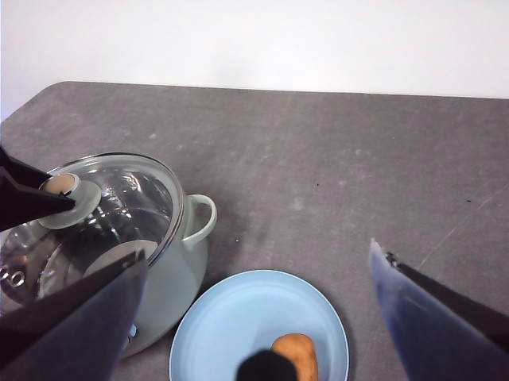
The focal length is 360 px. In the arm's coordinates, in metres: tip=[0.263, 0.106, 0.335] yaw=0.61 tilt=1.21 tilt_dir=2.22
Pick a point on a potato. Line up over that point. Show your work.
Potato: pixel (296, 355)
Going straight down, the gripper lands: below the picture
Offset right in the picture ≈ 0.013 m
Offset up in the picture ≈ 0.076 m
Picture right, in the arm's axes = (cos(yaw), sin(yaw)) = (cos(0.61), sin(0.61)) = (0.820, 0.573)
Picture up, in the arm's axes = (-sin(yaw), cos(yaw)) = (-0.573, 0.820)
Move = offset right × picture right + offset up × picture up = 0.013 × (0.820, 0.573) + 0.076 × (-0.573, 0.820) = (-0.033, 0.070) m
Goal = tip + move = (0.263, 0.106) + (-0.033, 0.070) = (0.230, 0.176) m
Length of the move = √((-0.033)² + 0.070²) = 0.077 m
Lined up to begin with (within 0.02 m)? 0.077 ≥ 0.02, so no
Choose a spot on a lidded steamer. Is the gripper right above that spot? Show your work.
Lidded steamer: pixel (179, 279)
Going straight down, the gripper lands: below the picture
Offset right in the picture ≈ -0.116 m
Offset up in the picture ≈ 0.158 m
Picture right, in the arm's axes = (cos(yaw), sin(yaw)) = (cos(0.61), sin(0.61)) = (0.820, 0.573)
Picture up, in the arm's axes = (-sin(yaw), cos(yaw)) = (-0.573, 0.820)
Move = offset right × picture right + offset up × picture up = -0.116 × (0.820, 0.573) + 0.158 × (-0.573, 0.820) = (-0.186, 0.063) m
Goal = tip + move = (0.263, 0.106) + (-0.186, 0.063) = (0.077, 0.169) m
Length of the move = √((-0.186)² + 0.063²) = 0.196 m
Lined up (within 0.02 m)? 0.196 ≥ 0.02, so no
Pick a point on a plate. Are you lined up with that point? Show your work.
Plate: pixel (238, 317)
Going straight down, the gripper lands: below the picture
Offset right in the picture ≈ -0.055 m
Offset up in the picture ≈ 0.147 m
Picture right, in the arm's axes = (cos(yaw), sin(yaw)) = (cos(0.61), sin(0.61)) = (0.820, 0.573)
Picture up, in the arm's axes = (-sin(yaw), cos(yaw)) = (-0.573, 0.820)
Move = offset right × picture right + offset up × picture up = -0.055 × (0.820, 0.573) + 0.147 × (-0.573, 0.820) = (-0.129, 0.089) m
Goal = tip + move = (0.263, 0.106) + (-0.129, 0.089) = (0.134, 0.195) m
Length of the move = √((-0.129)² + 0.089²) = 0.157 m
Lined up (within 0.02 m)? 0.157 ≥ 0.02, so no
